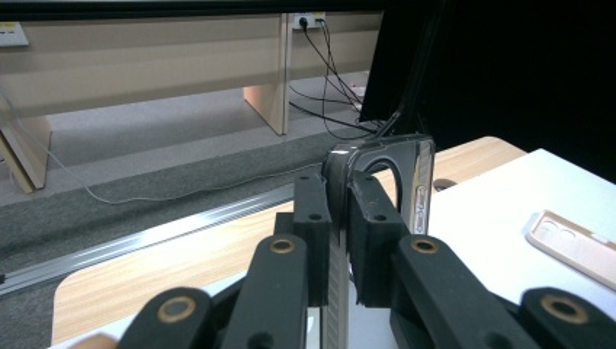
[INFO] the grey case at <407, 175> → pixel <372, 89> length: 1.52 m
[INFO] depth of pixel <39, 102>: 1.24 m
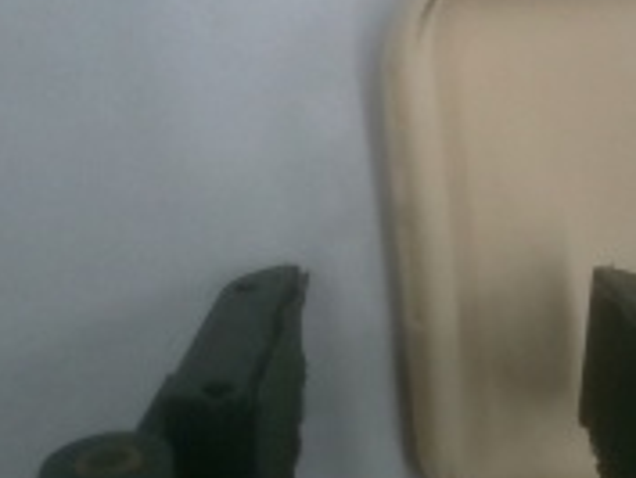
[INFO] pixel <393, 1> → pixel <404, 411> length: 0.06 m
[INFO] depth of pixel <429, 292>: 0.11 m
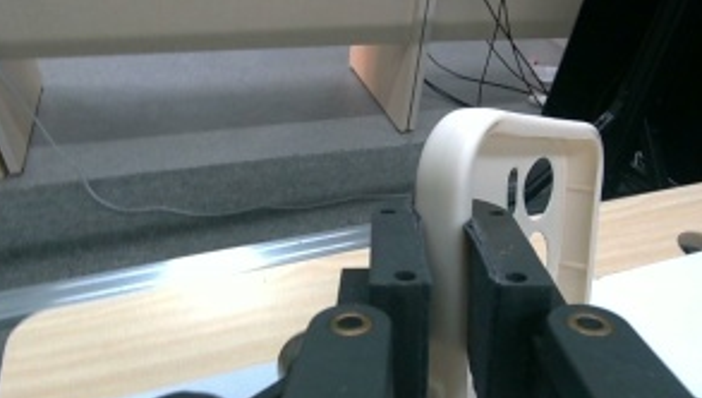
[INFO] pixel <269, 248> → the phone case at <446, 236> length: 1.26 m
[INFO] depth of pixel <257, 56>: 2.27 m
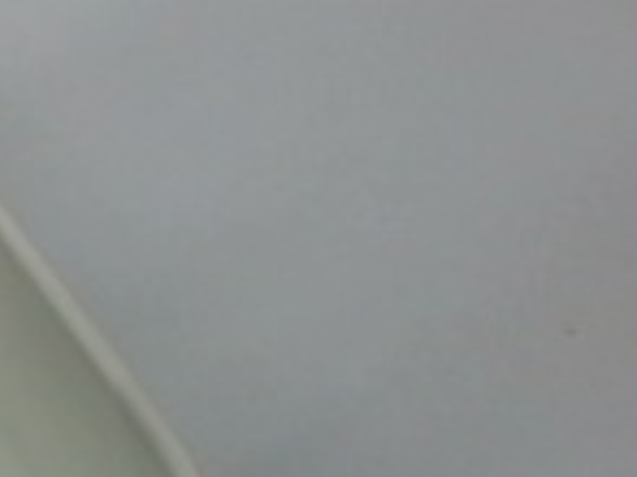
[INFO] the white tray at <45, 336> → the pale bench at <348, 119> length: 0.17 m
[INFO] depth of the white tray at <45, 336>: 0.14 m
